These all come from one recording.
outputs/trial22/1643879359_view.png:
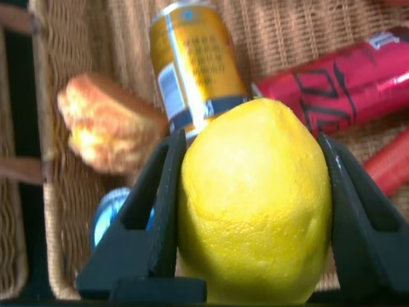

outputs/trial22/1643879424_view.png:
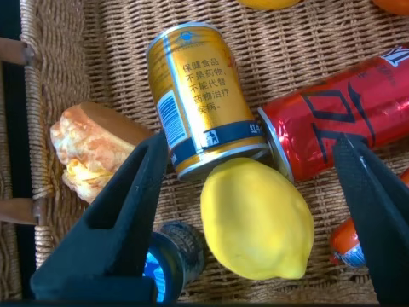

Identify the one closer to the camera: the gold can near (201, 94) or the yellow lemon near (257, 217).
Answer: The yellow lemon.
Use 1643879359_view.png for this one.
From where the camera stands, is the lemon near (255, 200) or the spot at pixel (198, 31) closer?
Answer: The lemon near (255, 200).
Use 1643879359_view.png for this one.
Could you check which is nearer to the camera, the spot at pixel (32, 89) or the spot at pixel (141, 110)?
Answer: The spot at pixel (141, 110).
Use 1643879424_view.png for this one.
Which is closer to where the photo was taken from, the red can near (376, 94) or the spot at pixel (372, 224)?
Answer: The spot at pixel (372, 224).
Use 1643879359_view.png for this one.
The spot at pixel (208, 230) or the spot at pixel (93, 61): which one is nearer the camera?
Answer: The spot at pixel (208, 230).
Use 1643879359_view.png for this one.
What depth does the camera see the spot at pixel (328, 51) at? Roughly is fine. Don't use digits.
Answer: Twenty-four centimetres.
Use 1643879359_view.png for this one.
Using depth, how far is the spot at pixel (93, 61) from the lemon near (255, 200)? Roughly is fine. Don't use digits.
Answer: Twenty-four centimetres.
